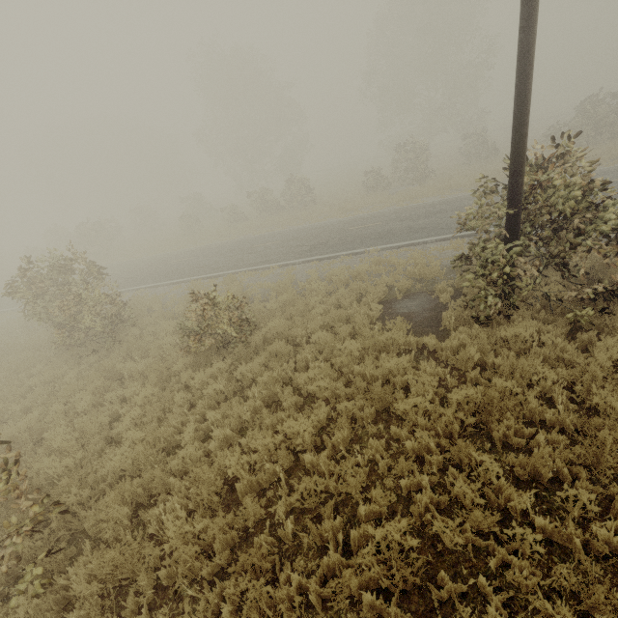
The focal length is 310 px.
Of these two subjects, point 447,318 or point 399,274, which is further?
point 399,274

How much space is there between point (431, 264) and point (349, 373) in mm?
5562

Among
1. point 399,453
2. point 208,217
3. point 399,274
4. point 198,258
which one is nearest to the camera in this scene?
point 399,453

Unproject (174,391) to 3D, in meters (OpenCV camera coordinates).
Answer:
(-3.31, 2.03, 7.58)

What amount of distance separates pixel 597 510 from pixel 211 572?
16.1ft

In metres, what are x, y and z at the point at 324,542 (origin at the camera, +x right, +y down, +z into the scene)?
(0.22, 3.20, 4.24)

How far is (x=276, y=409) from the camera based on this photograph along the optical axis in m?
6.73

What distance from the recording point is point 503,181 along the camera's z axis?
19.9 m

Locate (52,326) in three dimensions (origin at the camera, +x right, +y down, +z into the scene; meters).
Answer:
(-9.18, 0.64, 11.07)

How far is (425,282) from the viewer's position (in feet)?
33.0

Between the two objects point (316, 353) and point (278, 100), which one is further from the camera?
point (278, 100)

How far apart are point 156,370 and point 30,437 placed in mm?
3152

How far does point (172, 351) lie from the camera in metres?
9.28

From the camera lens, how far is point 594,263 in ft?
26.2

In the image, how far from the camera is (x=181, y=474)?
5.77 meters

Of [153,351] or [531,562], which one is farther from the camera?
[153,351]

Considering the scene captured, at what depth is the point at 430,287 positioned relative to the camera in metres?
9.95

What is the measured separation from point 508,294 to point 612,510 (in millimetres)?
4263

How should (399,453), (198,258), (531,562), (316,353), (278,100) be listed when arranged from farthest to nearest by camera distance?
(278,100)
(198,258)
(316,353)
(399,453)
(531,562)

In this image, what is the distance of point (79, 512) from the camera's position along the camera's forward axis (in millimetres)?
5062

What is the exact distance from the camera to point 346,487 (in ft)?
15.4
